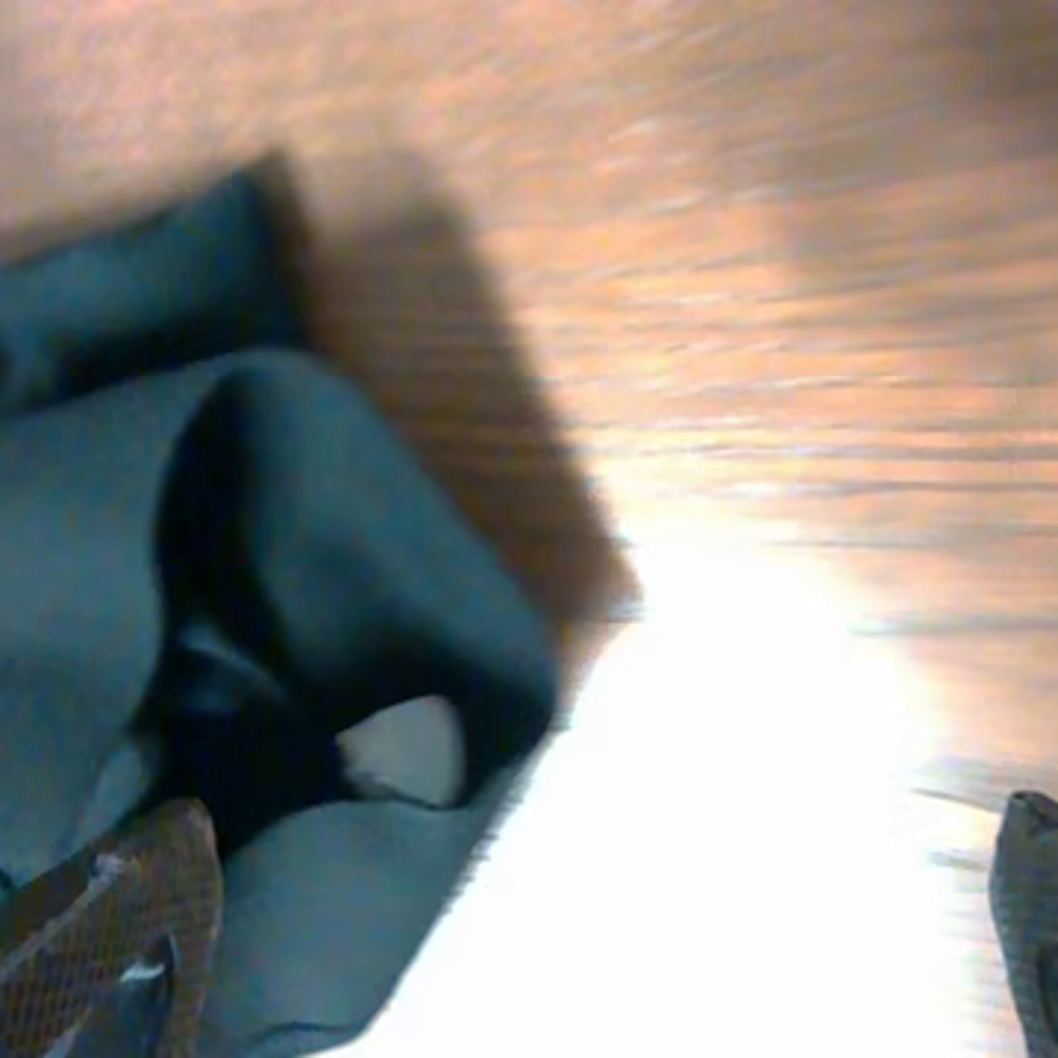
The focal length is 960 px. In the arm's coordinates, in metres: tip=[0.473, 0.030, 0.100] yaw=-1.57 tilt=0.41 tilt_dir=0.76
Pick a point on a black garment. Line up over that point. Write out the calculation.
Black garment: at (74, 559)
Spot straight below the gripper: (755, 628)
Offset right in the picture ≈ -0.119 m
Offset up in the picture ≈ 0.017 m
Picture right, in the arm's axes = (cos(yaw), sin(yaw)) = (cos(-1.57), sin(-1.57)) = (0.001, -1.000)
Picture up, in the arm's axes = (-sin(yaw), cos(yaw)) = (1.000, 0.001)
Move = offset right · picture right + offset up · picture up = -0.119 · (0.001, -1.000) + 0.017 · (1.000, 0.001) = (0.017, 0.119) m
Goal = tip + move = (0.473, 0.030) + (0.017, 0.119) = (0.490, 0.149) m
Length of the move = √(0.017² + 0.119²) = 0.120 m
Lined up before moving (within 0.02 m)? 0.120 ≥ 0.02, so no
